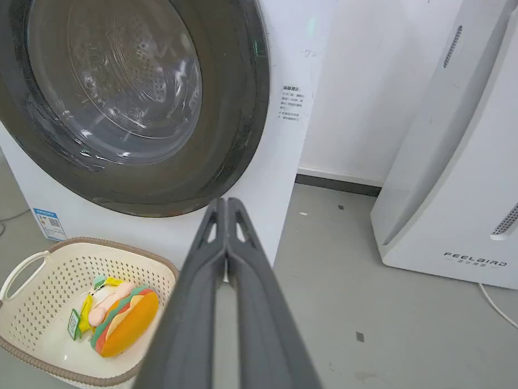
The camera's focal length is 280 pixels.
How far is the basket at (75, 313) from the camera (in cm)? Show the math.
Actual size ≈ 25.0 cm
Edges: (50, 373), (108, 240)
Size in pixels = √((108 − 50)² + (373 − 240)²) = 145 px
Depth = focal length × actual size / size in pixels = 280 × 25.0 / 145 = 48.3 cm
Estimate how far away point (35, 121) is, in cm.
48.6
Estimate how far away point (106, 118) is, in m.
0.512
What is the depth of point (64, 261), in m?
0.585
